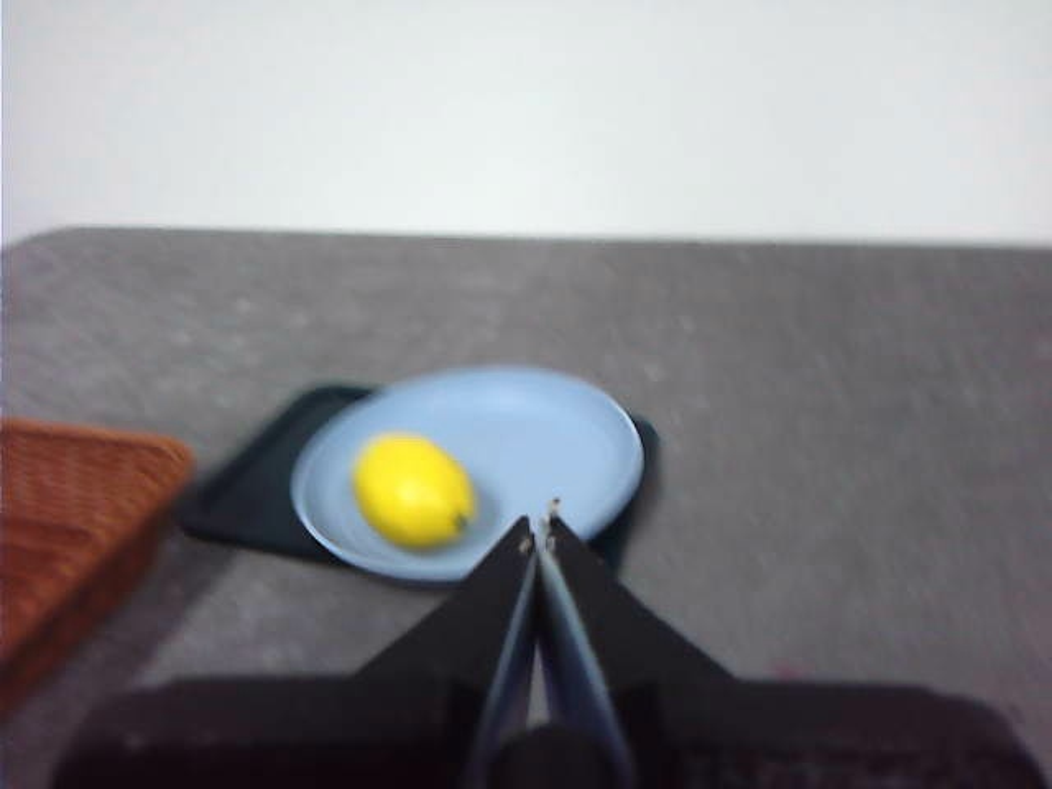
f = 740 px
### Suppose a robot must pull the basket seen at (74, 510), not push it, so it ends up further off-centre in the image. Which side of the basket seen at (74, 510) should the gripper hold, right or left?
left

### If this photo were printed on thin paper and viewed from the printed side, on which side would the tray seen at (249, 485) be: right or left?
left

